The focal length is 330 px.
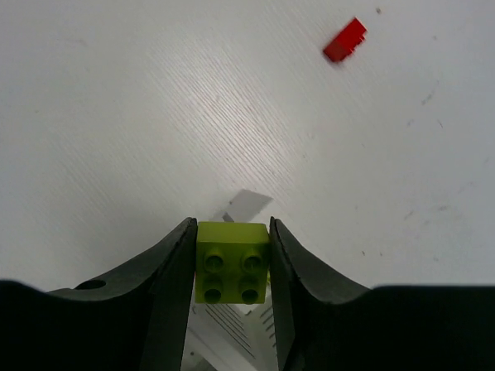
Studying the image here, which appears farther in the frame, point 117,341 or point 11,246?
point 11,246

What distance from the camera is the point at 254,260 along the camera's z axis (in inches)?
5.28

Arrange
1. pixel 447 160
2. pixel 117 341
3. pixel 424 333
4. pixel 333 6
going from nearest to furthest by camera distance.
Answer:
1. pixel 424 333
2. pixel 117 341
3. pixel 333 6
4. pixel 447 160

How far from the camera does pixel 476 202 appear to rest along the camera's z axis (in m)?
0.38

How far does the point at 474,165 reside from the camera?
38.0 centimetres

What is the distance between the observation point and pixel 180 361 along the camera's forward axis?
0.348ft

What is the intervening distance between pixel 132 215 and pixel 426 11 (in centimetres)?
39.2

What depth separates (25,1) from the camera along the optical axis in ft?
0.99

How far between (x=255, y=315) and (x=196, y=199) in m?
0.13

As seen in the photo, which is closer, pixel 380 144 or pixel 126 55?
pixel 126 55

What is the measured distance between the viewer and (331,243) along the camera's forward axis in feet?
1.16

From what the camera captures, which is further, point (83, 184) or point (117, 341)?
point (83, 184)

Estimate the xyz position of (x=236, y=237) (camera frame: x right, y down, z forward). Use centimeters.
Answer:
(-0.4, 2.1, 13.4)

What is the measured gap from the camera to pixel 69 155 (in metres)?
0.31

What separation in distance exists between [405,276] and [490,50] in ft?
0.93

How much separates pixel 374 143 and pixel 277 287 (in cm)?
29.8

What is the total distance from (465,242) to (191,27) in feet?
1.28

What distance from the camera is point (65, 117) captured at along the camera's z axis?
31.0cm

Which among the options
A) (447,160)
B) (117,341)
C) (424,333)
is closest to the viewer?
(424,333)

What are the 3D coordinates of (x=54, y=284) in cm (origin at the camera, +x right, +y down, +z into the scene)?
(-18.9, 9.6, 31.2)

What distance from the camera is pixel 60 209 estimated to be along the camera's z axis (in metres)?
0.31

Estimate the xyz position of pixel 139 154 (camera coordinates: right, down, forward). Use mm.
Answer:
(-107, -31, 321)

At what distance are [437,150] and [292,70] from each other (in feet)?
0.63
